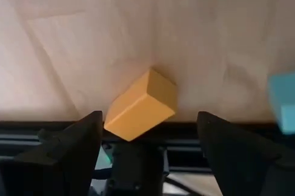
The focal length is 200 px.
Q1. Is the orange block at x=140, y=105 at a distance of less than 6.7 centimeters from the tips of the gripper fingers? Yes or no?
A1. yes

